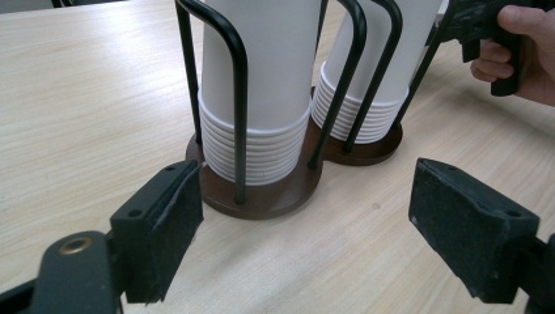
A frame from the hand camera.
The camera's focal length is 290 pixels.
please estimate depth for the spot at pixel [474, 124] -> ~313 millimeters
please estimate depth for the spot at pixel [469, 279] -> ~72 millimeters
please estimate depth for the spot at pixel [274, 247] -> ~187 millimeters
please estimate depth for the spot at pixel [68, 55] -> ~306 millimeters
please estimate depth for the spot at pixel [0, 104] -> ~245 millimeters
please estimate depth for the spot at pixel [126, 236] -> ~65 millimeters
